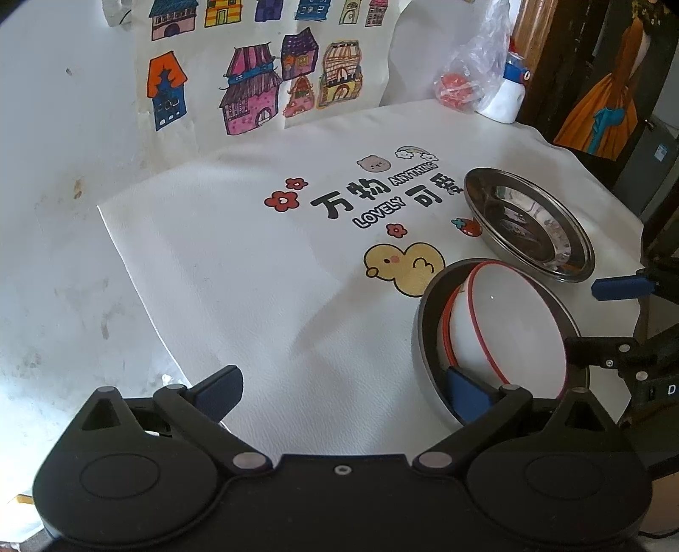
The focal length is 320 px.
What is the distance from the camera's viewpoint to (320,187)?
304 millimetres

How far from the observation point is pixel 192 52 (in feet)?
0.72

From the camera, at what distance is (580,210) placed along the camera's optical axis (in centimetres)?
37.4

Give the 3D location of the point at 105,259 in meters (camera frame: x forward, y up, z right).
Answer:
(0.302, 0.040, -0.284)

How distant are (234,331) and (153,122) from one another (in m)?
0.24

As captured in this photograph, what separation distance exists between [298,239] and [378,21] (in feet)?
1.22

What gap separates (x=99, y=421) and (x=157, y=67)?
307mm

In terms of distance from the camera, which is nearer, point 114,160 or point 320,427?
point 320,427

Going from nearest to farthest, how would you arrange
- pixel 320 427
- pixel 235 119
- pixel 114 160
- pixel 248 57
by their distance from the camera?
1. pixel 320 427
2. pixel 114 160
3. pixel 248 57
4. pixel 235 119

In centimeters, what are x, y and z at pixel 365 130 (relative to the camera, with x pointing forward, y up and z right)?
(39.9, 22.4, 3.2)

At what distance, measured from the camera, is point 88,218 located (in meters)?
0.25

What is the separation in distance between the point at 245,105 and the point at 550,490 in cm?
40.7

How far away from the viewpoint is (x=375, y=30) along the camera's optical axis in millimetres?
346

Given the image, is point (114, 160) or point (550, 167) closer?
point (114, 160)

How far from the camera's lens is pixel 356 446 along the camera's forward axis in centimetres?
16.8

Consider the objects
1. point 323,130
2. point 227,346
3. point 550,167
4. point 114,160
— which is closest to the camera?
point 227,346

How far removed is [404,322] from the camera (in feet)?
0.73

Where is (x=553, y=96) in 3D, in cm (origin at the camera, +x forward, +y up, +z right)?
(63.4, 56.8, 61.1)

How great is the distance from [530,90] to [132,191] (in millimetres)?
807

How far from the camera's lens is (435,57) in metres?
0.46

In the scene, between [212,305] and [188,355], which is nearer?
[188,355]

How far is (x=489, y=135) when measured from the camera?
1.560 feet

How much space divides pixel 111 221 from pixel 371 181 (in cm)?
27.1
